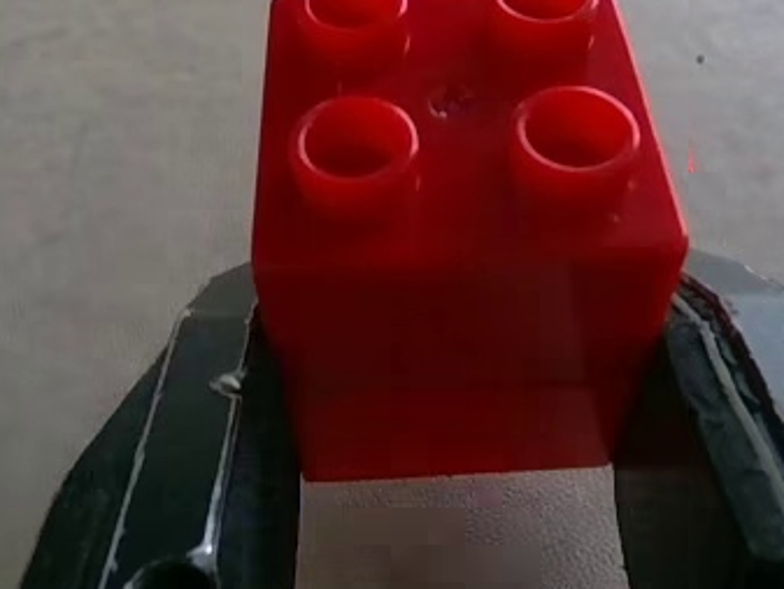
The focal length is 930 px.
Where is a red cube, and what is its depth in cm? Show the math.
Position in the image: (471, 229)
Endpoints: (255, 227), (678, 208)
Span in the image = sqrt((678 - 255)**2 + (227 - 208)**2) = 423 px
Real span ~ 3.2 cm
Distance = focal length * real span / span in the image = 930 * 3.2 / 423 = 7.0 cm
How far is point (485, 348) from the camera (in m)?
0.07
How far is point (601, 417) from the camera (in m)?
0.08
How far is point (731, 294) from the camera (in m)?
0.08
